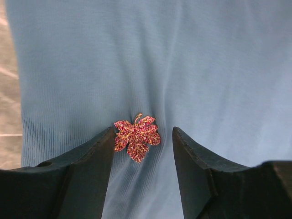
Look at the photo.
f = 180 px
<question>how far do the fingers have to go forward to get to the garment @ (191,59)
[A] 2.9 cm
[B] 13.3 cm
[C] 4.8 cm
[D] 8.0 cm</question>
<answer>[C] 4.8 cm</answer>
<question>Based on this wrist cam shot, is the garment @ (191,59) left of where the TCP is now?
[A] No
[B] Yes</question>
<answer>[A] No</answer>
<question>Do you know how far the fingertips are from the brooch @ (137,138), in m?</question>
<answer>0.011 m</answer>
